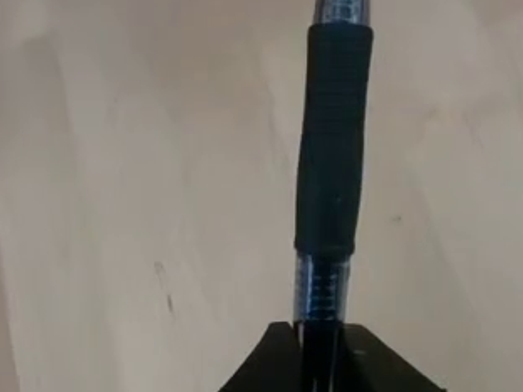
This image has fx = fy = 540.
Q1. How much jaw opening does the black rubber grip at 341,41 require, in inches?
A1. That'd be about 0.4 in.

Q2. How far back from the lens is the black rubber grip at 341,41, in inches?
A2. Around 3.6 in.

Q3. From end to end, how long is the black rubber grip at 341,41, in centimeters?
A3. Around 4.0 cm long.

